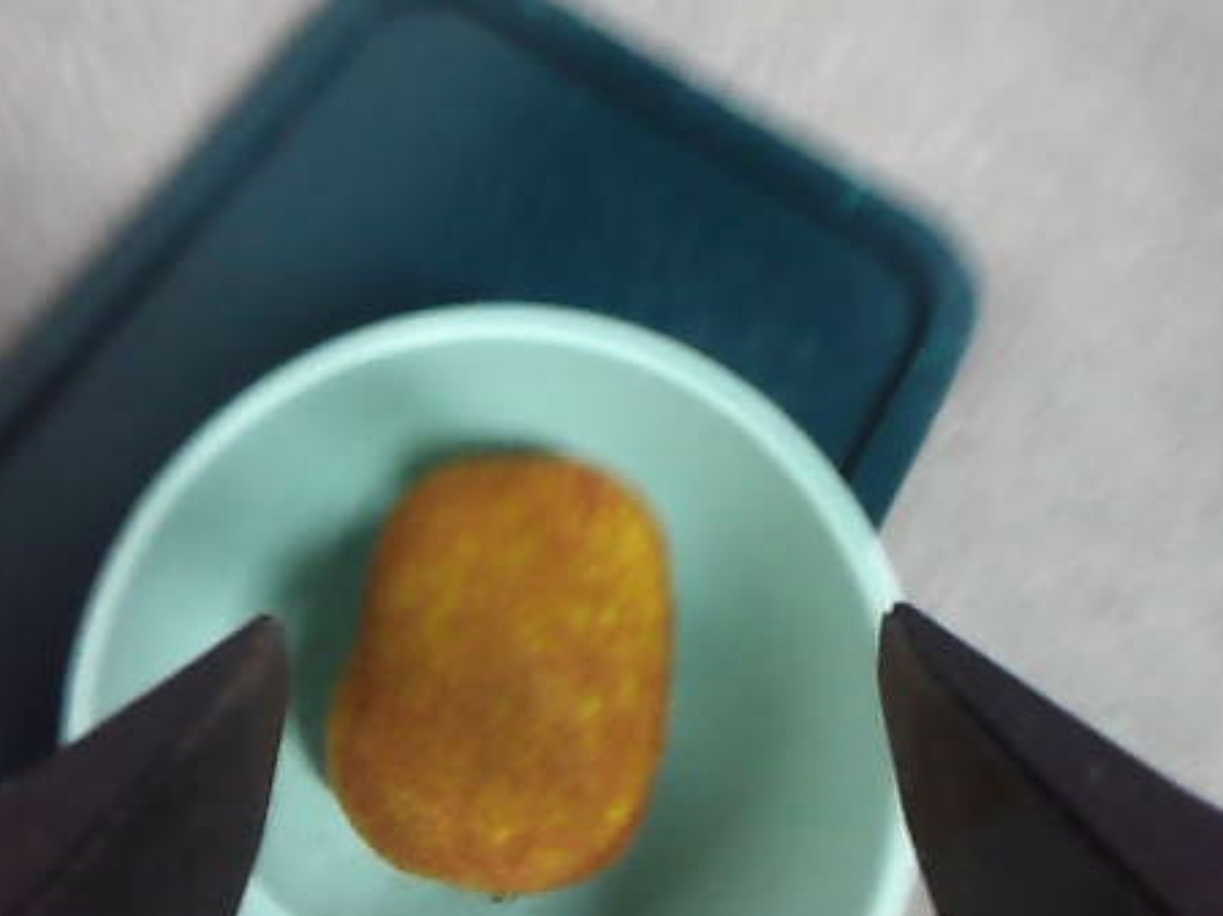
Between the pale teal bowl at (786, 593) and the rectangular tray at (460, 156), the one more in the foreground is the pale teal bowl.
